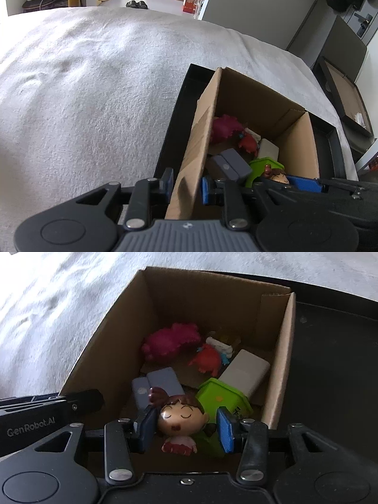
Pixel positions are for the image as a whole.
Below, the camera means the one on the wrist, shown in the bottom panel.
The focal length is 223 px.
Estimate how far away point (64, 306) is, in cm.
39.6
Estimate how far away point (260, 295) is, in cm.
19.0
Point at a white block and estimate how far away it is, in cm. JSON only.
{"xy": [245, 370], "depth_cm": 21.5}
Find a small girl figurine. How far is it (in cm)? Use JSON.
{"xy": [181, 420], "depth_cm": 12.3}
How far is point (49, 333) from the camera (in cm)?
35.5
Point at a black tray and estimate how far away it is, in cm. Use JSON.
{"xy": [353, 369], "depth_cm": 21.6}
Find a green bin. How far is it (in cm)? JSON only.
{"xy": [223, 399], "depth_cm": 18.1}
